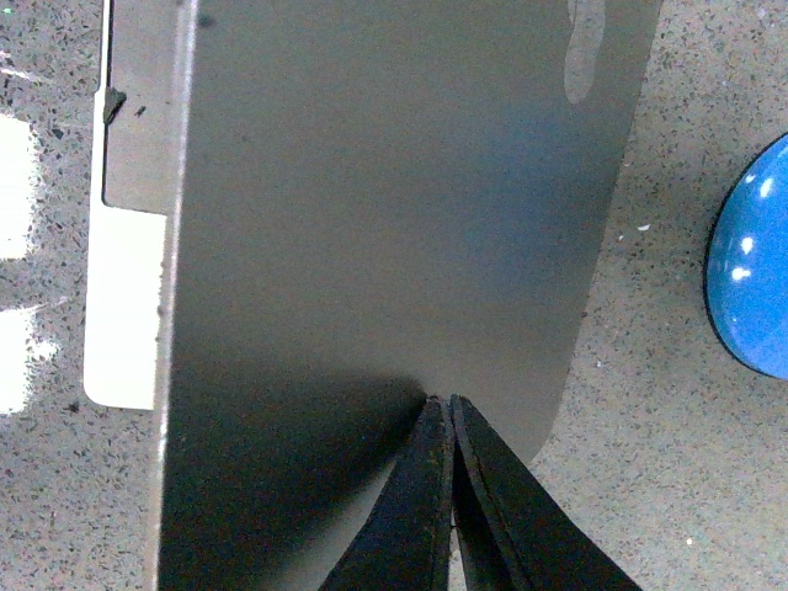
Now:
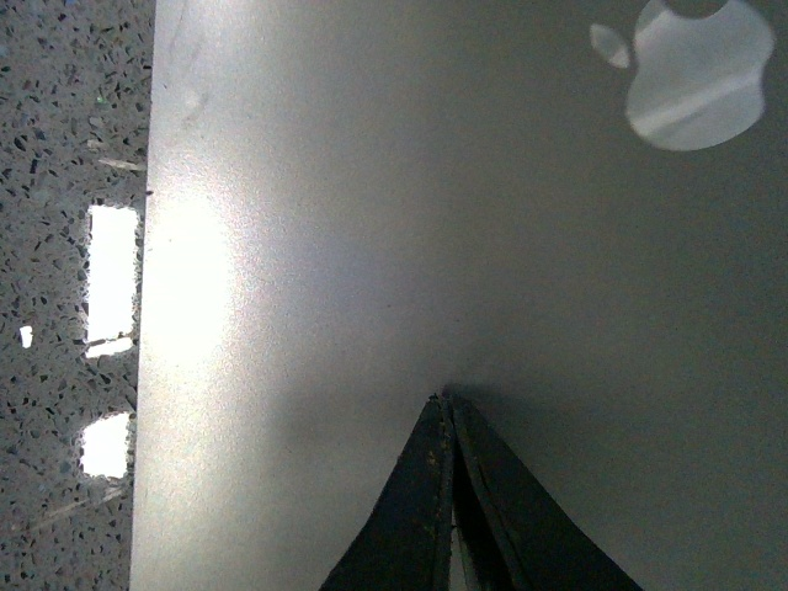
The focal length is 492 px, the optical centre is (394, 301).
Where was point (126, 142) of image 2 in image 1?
[74, 74]
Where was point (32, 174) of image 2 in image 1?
[8, 87]
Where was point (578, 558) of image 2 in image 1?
on the gripper
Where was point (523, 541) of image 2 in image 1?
on the gripper
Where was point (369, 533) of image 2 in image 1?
on the gripper
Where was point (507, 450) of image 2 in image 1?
on the gripper
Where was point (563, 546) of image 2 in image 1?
on the gripper
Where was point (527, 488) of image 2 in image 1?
on the gripper
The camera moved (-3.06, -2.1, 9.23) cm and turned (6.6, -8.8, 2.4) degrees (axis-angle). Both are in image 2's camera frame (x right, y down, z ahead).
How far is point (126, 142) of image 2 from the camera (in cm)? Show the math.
Match in image 1: (74, 74)
Lens distortion: small
Without the rotation = (74, 74) rotated by (-6.6, 8.8, -2.4) degrees = (176, 165)
Disparity in x = 176 - 126 = 50 px
Pixels from centre = 176 - 394 = -218 px
Depth = (focal length * move right - pixels from centre * move ahead) / disparity = (492 * (-3.06) - (-218) * 9.23) / 50 = (-1505.52 - (-2012.14)) / 50 = 506.62 / 50 = 10.1 cm
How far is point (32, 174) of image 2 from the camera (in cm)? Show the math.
Match in image 1: (8, 87)
Lens distortion: small
Without the rotation = (8, 87) rotated by (-6.6, 8.8, -2.4) degrees = (123, 181)
Disparity in x = 123 - 32 = 91 px
Pixels from centre = 123 - 394 = -271 px
Depth = (focal length * move right - pixels from centre * move ahead) / disparity = (492 * (-3.06) - (-271) * 9.23) / 91 = (-1505.52 - (-2501.33)) / 91 = 995.81 / 91 = 10.9 cm
